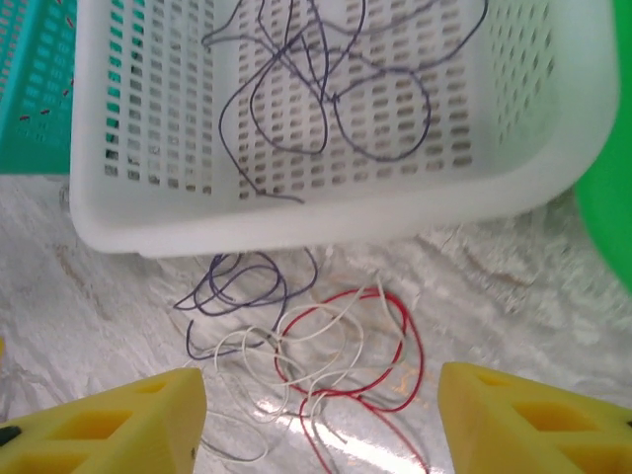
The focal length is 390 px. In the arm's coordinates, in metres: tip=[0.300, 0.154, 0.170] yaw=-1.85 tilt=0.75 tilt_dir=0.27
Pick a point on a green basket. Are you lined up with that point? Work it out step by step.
Green basket: pixel (604, 192)
Where the gripper would land if lowered straight down: (435, 336)
Error right in the image ~ 0.072 m
Error up in the image ~ 0.052 m
Image right, in the arm's axes = (cos(yaw), sin(yaw)) = (cos(-1.85), sin(-1.85)) = (-0.276, -0.961)
Image up, in the arm's axes = (-sin(yaw), cos(yaw)) = (0.961, -0.276)
Move = error right * image right + error up * image up = 0.072 * (-0.276, -0.961) + 0.052 * (0.961, -0.276) = (0.030, -0.084) m
Goal = tip + move = (0.300, 0.154) + (0.030, -0.084) = (0.330, 0.070) m
Distance to move = sqrt(0.030**2 + (-0.084)**2) = 0.089 m
Lined up (within 0.02 m)? 0.089 >= 0.02, so no
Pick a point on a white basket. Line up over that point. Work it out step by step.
White basket: pixel (525, 101)
Where the gripper would land if lowered straight down: (435, 336)
Error right in the image ~ 0.057 m
Error up in the image ~ 0.104 m
Image right, in the arm's axes = (cos(yaw), sin(yaw)) = (cos(-1.85), sin(-1.85)) = (-0.276, -0.961)
Image up, in the arm's axes = (-sin(yaw), cos(yaw)) = (0.961, -0.276)
Move = error right * image right + error up * image up = 0.057 * (-0.276, -0.961) + 0.104 * (0.961, -0.276) = (0.084, -0.083) m
Goal = tip + move = (0.300, 0.154) + (0.084, -0.083) = (0.384, 0.071) m
Distance to move = sqrt(0.084**2 + (-0.083)**2) = 0.118 m
Lined up already (within 0.02 m)? 0.118 >= 0.02, so no
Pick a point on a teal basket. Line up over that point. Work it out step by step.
Teal basket: pixel (36, 27)
Where the gripper would land if lowered straight down: (435, 336)
Error right in the image ~ -0.244 m
Error up in the image ~ 0.220 m
Image right, in the arm's axes = (cos(yaw), sin(yaw)) = (cos(-1.85), sin(-1.85)) = (-0.276, -0.961)
Image up, in the arm's axes = (-sin(yaw), cos(yaw)) = (0.961, -0.276)
Move = error right * image right + error up * image up = -0.244 * (-0.276, -0.961) + 0.220 * (0.961, -0.276) = (0.279, 0.174) m
Goal = tip + move = (0.300, 0.154) + (0.279, 0.174) = (0.579, 0.328) m
Distance to move = sqrt(0.279**2 + 0.174**2) = 0.329 m
Lined up already (within 0.02 m)? 0.329 >= 0.02, so no
